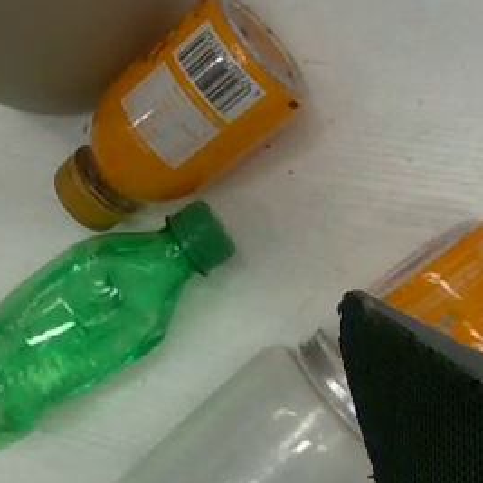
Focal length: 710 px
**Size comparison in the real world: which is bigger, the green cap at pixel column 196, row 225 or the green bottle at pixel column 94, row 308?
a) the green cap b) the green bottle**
b)

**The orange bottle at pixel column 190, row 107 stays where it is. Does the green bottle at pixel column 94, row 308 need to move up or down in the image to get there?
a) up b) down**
a)

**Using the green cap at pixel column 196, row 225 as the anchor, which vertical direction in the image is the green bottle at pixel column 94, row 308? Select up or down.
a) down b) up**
a)

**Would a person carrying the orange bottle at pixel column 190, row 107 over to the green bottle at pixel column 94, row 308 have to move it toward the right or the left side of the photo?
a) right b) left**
b)

